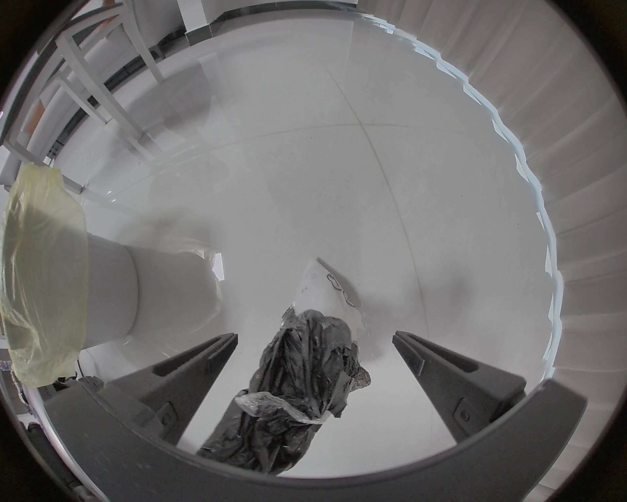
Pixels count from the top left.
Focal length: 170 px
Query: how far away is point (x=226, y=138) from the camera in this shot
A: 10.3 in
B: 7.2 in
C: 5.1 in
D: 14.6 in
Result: A
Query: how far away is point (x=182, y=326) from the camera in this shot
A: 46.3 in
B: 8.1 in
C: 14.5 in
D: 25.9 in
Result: B
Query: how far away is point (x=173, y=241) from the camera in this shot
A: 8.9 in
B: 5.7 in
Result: A
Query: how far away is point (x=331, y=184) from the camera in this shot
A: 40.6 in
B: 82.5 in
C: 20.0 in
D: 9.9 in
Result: D
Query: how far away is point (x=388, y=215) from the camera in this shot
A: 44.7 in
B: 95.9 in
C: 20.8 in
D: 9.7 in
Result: D
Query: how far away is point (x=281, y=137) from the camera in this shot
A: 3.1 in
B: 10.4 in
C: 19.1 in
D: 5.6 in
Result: B
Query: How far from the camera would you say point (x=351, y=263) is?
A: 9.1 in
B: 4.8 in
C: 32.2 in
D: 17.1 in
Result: A
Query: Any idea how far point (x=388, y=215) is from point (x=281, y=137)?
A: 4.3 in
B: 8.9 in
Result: B
